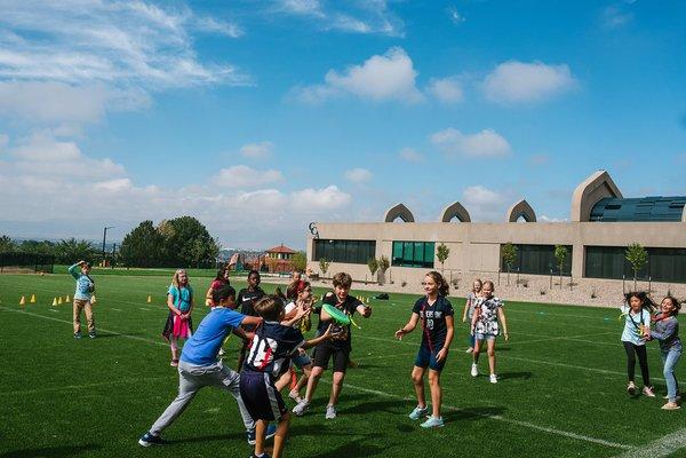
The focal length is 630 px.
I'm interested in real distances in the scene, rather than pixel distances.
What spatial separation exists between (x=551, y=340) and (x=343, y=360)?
1183cm

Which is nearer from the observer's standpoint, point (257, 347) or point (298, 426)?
point (257, 347)

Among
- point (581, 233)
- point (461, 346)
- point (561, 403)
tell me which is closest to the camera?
point (561, 403)

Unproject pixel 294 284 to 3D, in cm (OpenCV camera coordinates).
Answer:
(-75, 86, 976)

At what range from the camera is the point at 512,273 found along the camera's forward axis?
56.6m

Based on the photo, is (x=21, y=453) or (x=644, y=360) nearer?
(x=21, y=453)

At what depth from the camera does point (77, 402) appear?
28.7 ft

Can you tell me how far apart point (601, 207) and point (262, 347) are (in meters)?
55.3

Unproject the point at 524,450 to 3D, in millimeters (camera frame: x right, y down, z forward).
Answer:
(2050, 2502, 7133)

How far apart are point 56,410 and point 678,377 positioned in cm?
1128

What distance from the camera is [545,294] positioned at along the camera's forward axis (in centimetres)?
4638

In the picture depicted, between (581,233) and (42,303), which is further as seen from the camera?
(581,233)

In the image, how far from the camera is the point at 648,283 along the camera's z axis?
4838 centimetres

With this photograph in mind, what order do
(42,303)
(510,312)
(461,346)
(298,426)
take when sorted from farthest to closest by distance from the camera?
1. (510,312)
2. (42,303)
3. (461,346)
4. (298,426)

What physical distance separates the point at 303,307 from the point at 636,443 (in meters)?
4.40

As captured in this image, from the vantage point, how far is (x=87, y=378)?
10422 millimetres

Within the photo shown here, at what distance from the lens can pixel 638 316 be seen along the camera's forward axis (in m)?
10.3

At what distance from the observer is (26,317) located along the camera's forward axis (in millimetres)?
19828

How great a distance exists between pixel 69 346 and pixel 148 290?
78.6 ft

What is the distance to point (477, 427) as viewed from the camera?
26.3 feet

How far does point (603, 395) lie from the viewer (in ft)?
34.0

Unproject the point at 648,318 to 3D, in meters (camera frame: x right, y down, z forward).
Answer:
(4.97, 1.46, 10.24)

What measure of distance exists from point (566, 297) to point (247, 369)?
4296 centimetres
